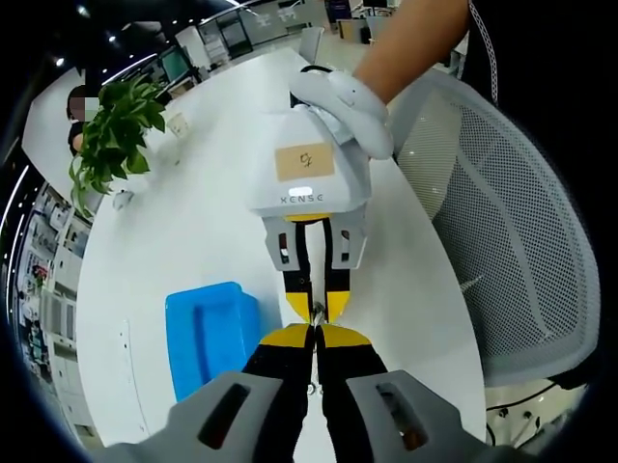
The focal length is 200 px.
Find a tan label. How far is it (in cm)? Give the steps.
Position in the image: (301, 161)
Edges: (276, 165), (332, 158)
Span in the image = √((332 - 276)² + (165 - 158)²) = 56 px
Physical span ≈ 2.4 cm
Distance = focal length · physical span / span in the image = 200 · 2.4 / 56 = 8.6 cm
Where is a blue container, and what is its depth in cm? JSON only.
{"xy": [210, 320], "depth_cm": 23.4}
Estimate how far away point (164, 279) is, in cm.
28.5
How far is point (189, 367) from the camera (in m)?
0.19
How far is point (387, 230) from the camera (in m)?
0.25
